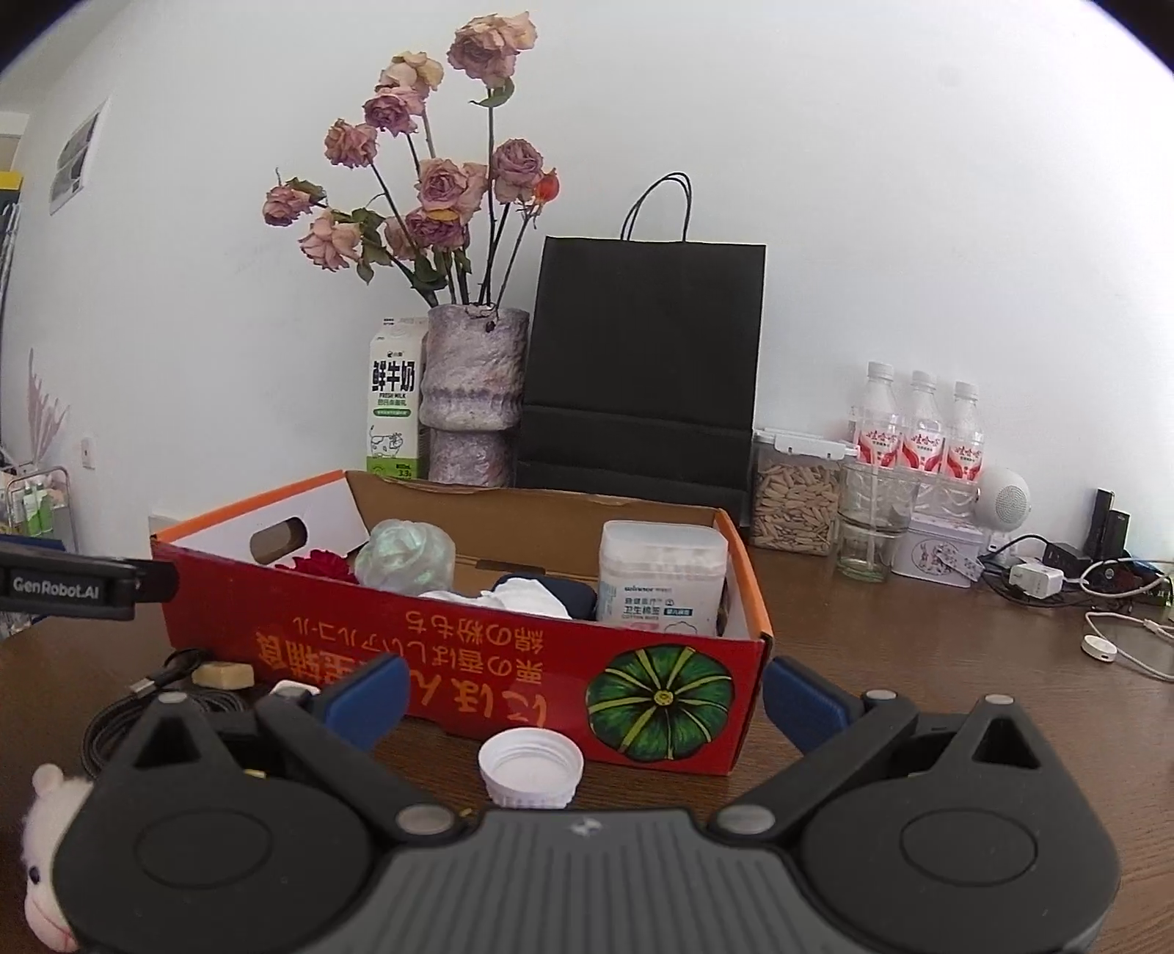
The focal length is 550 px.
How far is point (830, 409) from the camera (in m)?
0.619
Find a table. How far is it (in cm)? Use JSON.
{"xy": [918, 661], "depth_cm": 32.8}
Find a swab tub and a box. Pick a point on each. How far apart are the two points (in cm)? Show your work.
Swab tub: at (661, 577), depth ≈ 27.3 cm
Box: at (470, 668), depth ≈ 21.8 cm
Offset across the image ≈ 9.2 cm
Depth offset = 27.3 − 21.8 = 5.5 cm
Total distance = √(offset across the image² + depth offset²) = √(9.2² + 5.5²) = 10.7 cm
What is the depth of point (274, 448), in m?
0.836
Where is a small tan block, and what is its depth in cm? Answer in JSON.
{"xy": [228, 674], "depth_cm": 22.6}
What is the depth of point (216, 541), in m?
0.287
